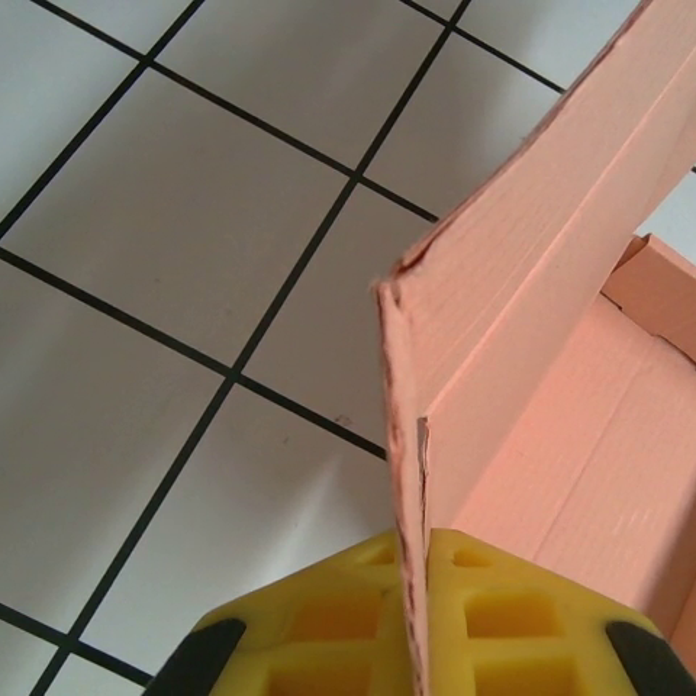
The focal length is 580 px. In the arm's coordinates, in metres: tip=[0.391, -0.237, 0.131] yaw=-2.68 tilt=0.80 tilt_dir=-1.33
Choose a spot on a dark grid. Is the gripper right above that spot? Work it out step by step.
Dark grid: pixel (68, 641)
Where the gripper would land: (347, 546)
Error right in the image ≈ -0.088 m
Error up in the image ≈ -0.029 m
Image right, in the arm's axes = (cos(yaw), sin(yaw)) = (cos(-2.68), sin(-2.68)) = (-0.895, -0.445)
Image up, in the arm's axes = (-sin(yaw), cos(yaw)) = (0.445, -0.895)
Move = error right × image right + error up × image up = -0.088 × (-0.895, -0.445) + (-0.029) × (0.445, -0.895) = (0.066, 0.065) m
Target = tip + move = (0.391, -0.237) + (0.066, 0.065) = (0.457, -0.172) m
Length of the move = √(0.066² + 0.065²) = 0.093 m
Lined up (within 0.02 m)? 0.093 ≥ 0.02, so no
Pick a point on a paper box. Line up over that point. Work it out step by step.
Paper box: pixel (599, 416)
Where the gripper would land: (347, 546)
Error right in the image ≈ 0.102 m
Error up in the image ≈ 0.051 m
Image right, in the arm's axes = (cos(yaw), sin(yaw)) = (cos(-2.68), sin(-2.68)) = (-0.895, -0.445)
Image up, in the arm's axes = (-sin(yaw), cos(yaw)) = (0.445, -0.895)
Move = error right × image right + error up × image up = 0.102 × (-0.895, -0.445) + 0.051 × (0.445, -0.895) = (-0.069, -0.091) m
Target = tip + move = (0.391, -0.237) + (-0.069, -0.091) = (0.322, -0.328) m
Length of the move = √((-0.069)² + (-0.091)²) = 0.114 m
Already lined up (within 0.02 m)? 0.114 ≥ 0.02, so no
